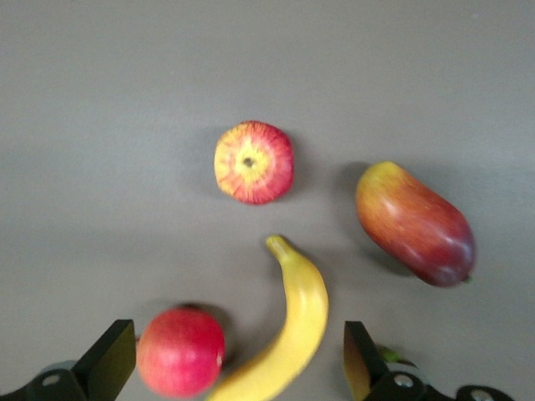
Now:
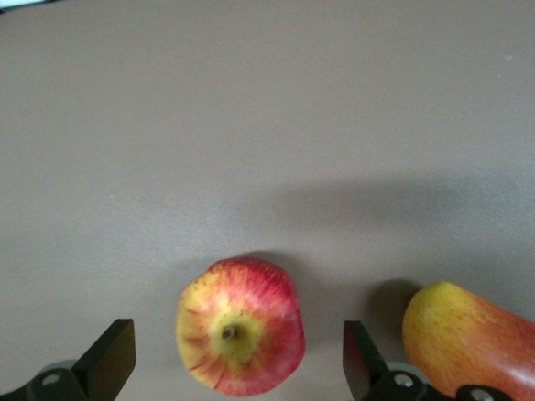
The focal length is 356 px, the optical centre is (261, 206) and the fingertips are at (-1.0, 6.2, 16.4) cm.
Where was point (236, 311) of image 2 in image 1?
[254, 148]
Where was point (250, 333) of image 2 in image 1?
[261, 163]
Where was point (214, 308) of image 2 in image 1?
[242, 144]
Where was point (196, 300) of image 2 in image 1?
[231, 138]
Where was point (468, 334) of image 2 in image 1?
[393, 188]
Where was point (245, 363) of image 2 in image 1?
[255, 180]
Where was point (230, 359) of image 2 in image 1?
[246, 177]
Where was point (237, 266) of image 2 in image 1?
[259, 123]
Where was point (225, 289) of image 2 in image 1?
[250, 134]
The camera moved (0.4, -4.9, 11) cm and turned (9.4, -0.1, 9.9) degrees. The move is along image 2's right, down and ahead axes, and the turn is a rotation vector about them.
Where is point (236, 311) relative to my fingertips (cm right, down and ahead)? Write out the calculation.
In image 1: (254, 148)
Lens distortion: small
Without the rotation = (254, 148) rotated by (-9.4, 0.1, -9.9) degrees = (250, 209)
Shift in y = 209 − 311 = -102 px
Pixels from centre = 209 − 206 = 3 px
Depth = (focal length × move down − pixels from centre × move ahead) / shift = (356 × (-4.9) − 3 × 11) / (-102) = (-1744.4 − 33) / (-102) = -1777.4 / (-102) = 17.4 cm
Right of the camera = (x − centre x) × depth / focal length = (236 − 261) × 17.4 / 356 = -1.2 cm
Down from the camera = (y − centre y) × depth / focal length = (311 − 206) × 17.4 / 356 = 5.1 cm
From the fingertips = (right, down, depth) − fingertips = (-1.2, 5.1, 17.4) − (-1.0, 6.2, 16.4) = (-0.2, -1.1, 1.0) cm
If I closed now, would that point be between the fingertips? maybe
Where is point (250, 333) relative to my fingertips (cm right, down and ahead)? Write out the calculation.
In image 1: (261, 163)
Lens distortion: small
Without the rotation = (261, 163) rotated by (-9.4, 0.1, -9.9) degrees = (259, 222)
Shift in y = 222 − 333 = -111 px
Pixels from centre = 222 − 206 = 16 px
Depth = (focal length × move down − pixels from centre × move ahead) / shift = (356 × (-4.9) − 16 × 11) / (-111) = (-1744.4 − 176) / (-111) = -1920.4 / (-111) = 17.3 cm
Right of the camera = (x − centre x) × depth / focal length = (250 − 261) × 17.3 / 356 = -0.5 cm
Down from the camera = (y − centre y) × depth / focal length = (333 − 206) × 17.3 / 356 = 6.2 cm
From the fingertips = (right, down, depth) − fingertips = (-0.5, 6.2, 17.3) − (-1.0, 6.2, 16.4) = (0.5, 0.0, 0.9) cm
If I closed now, would that point be between the fingertips? maybe
